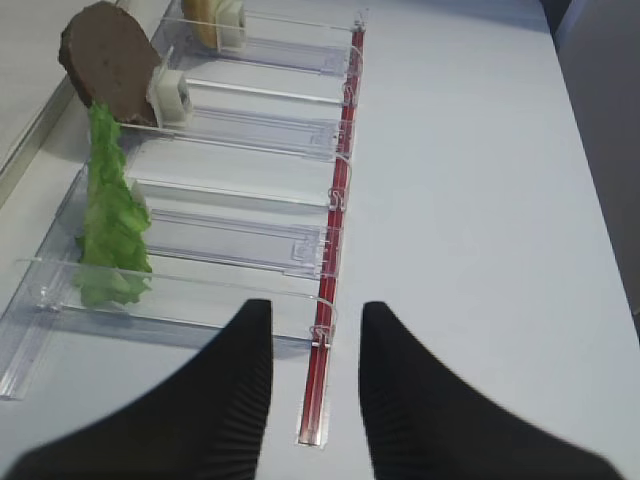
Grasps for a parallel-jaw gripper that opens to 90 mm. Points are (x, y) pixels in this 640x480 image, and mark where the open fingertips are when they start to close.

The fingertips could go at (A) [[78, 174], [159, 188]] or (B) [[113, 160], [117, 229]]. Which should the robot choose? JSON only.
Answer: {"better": "A", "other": "too_narrow"}

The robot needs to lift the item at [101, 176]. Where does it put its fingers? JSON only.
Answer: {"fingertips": [[68, 188], [162, 197]]}

